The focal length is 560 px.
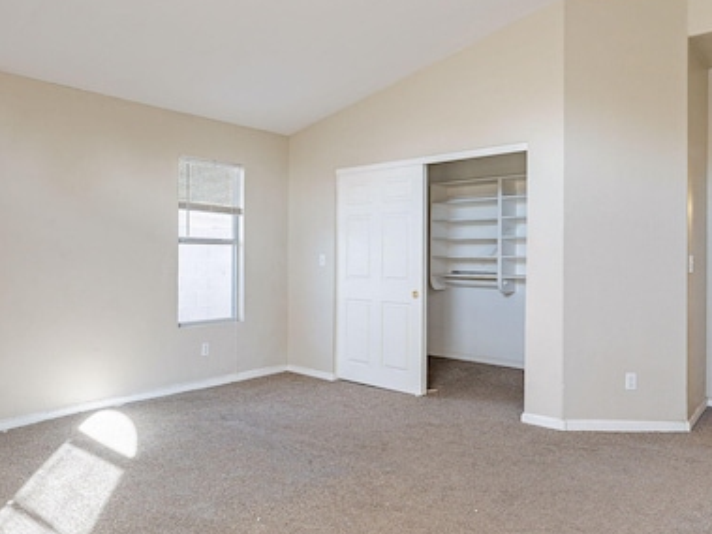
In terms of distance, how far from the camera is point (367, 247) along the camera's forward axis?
5411 millimetres

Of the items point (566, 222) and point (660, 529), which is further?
point (566, 222)

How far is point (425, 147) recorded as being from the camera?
4.98 m

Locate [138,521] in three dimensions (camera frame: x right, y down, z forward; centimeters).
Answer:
(-103, 119, 252)

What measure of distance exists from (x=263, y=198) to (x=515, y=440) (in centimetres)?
321

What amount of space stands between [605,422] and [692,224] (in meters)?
1.58

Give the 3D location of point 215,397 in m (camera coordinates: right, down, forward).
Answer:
(-1.25, 1.14, 4.76)

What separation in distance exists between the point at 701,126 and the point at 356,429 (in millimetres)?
3529

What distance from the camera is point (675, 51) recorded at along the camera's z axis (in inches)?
165

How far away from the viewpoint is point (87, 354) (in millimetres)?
4182

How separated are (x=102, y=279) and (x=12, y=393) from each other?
1.06 meters

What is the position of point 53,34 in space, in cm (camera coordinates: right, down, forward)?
(-195, -149, 334)

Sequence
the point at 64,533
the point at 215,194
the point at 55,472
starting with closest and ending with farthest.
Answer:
the point at 64,533 → the point at 55,472 → the point at 215,194

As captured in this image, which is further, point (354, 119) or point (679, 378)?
point (354, 119)

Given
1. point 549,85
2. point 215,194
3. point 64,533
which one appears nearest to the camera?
point 64,533

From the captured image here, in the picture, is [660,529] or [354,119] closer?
[660,529]

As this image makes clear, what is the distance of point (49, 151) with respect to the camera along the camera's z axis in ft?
12.8

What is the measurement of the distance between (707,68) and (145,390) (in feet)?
17.4

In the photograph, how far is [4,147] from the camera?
364cm

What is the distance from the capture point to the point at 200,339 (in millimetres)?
5067

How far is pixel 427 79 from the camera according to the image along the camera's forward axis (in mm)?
4946

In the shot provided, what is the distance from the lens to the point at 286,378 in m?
5.59

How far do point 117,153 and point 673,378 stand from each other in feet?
14.8
